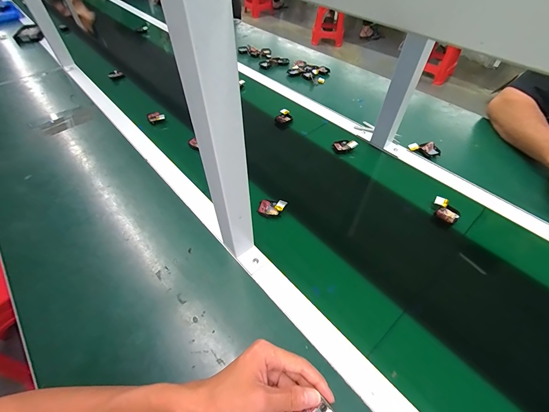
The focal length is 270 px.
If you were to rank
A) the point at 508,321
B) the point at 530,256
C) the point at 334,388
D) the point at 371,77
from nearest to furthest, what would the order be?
1. the point at 334,388
2. the point at 530,256
3. the point at 508,321
4. the point at 371,77

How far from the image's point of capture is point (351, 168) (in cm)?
73.7

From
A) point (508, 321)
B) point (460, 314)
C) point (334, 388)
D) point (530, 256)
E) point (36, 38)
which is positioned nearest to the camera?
point (334, 388)

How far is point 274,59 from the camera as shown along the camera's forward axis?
3.103 feet

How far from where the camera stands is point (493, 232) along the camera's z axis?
50.1cm

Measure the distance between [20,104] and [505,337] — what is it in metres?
1.307

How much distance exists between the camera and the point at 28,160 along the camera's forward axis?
60.0 centimetres

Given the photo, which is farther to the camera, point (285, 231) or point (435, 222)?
point (435, 222)

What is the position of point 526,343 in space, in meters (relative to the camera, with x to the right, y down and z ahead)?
(0.477, 0.261, 0.506)

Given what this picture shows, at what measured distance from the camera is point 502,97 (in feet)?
2.264

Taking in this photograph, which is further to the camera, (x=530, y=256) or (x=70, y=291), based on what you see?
(x=530, y=256)

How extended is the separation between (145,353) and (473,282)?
67.2 centimetres

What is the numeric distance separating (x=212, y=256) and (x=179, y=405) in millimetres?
215

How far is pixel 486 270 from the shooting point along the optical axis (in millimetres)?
590

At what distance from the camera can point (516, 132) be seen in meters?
0.649

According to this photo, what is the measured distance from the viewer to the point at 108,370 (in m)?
0.349

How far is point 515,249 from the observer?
1.579 ft

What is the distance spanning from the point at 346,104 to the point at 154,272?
0.677 metres

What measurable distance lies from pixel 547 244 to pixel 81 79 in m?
1.260

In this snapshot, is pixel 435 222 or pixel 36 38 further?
pixel 36 38

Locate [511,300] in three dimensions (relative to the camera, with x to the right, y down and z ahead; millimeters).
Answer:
(483, 193, 543)

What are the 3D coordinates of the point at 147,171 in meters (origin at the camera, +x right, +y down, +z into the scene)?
(-0.278, -0.075, 0.578)

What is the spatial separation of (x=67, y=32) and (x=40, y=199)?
1.020 meters
